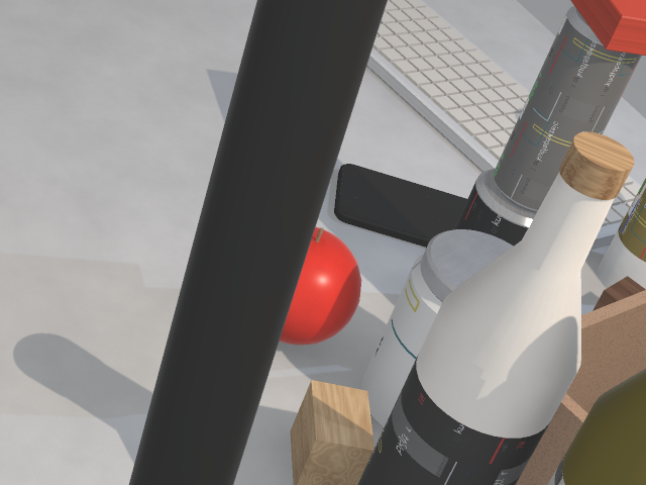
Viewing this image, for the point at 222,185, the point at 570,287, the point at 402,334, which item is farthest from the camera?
the point at 402,334

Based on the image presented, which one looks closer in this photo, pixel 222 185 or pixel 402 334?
pixel 222 185

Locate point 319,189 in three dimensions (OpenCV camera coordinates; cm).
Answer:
(-0.1, -1.9, 51.9)

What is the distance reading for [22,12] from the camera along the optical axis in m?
1.22

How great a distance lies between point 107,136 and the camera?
111.8 cm

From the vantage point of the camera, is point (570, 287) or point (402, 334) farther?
point (402, 334)

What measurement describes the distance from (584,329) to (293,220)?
417 millimetres

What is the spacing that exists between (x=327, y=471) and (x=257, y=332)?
34.5 cm

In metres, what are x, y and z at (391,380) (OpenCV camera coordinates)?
(0.043, 0.086, 0.931)

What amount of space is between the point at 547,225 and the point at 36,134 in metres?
0.51

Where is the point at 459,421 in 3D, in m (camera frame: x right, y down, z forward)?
(0.068, 0.090, 0.743)

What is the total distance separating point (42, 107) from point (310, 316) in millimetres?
308

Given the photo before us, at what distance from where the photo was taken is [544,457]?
846 mm

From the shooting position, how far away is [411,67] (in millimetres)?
1320

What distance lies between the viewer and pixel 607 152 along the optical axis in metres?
0.69

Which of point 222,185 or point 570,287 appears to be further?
point 570,287

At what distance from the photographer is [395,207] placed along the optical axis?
1.15 meters

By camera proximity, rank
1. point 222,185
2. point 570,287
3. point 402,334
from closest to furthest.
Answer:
point 222,185, point 570,287, point 402,334

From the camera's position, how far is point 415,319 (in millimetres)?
904

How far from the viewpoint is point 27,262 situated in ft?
3.20

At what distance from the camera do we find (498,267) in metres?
0.73

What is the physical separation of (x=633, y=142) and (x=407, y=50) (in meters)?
0.23

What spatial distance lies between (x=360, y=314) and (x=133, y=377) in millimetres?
192
